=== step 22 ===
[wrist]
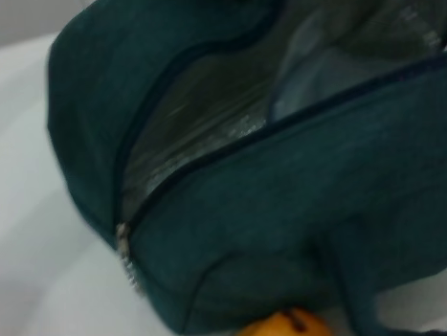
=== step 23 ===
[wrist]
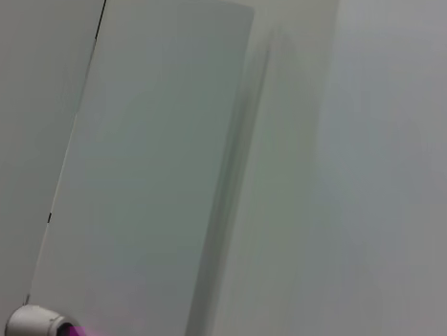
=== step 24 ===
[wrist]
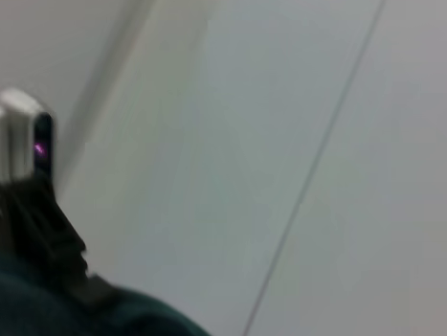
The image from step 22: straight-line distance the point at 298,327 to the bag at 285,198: 88 mm
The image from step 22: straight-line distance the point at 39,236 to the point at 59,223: 18 mm
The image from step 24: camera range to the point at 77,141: 1345 mm
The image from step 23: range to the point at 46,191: 1412 mm
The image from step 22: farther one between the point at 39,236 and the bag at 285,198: the point at 39,236
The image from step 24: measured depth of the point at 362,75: 671 mm
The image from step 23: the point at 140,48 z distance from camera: 1494 mm
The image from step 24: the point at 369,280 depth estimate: 551 mm
